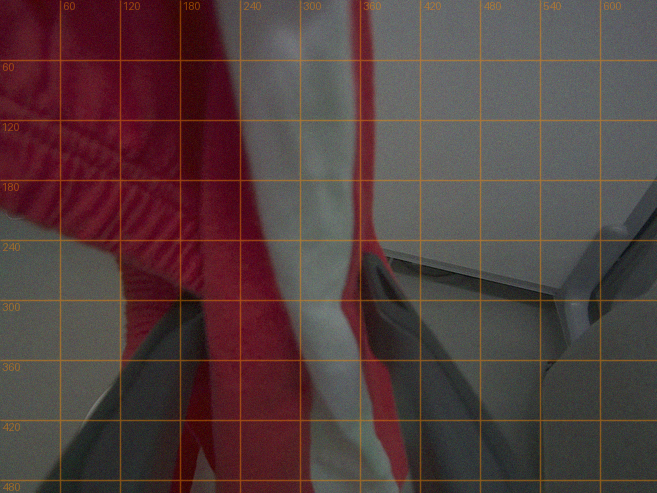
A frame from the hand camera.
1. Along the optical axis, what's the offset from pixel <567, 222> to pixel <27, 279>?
123 mm.
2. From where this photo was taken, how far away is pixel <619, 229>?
573 mm.
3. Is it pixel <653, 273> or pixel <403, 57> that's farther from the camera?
Pixel <653, 273>.
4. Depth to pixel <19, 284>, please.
708 mm.
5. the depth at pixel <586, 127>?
497 mm.
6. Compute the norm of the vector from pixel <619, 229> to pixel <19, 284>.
1220 mm.
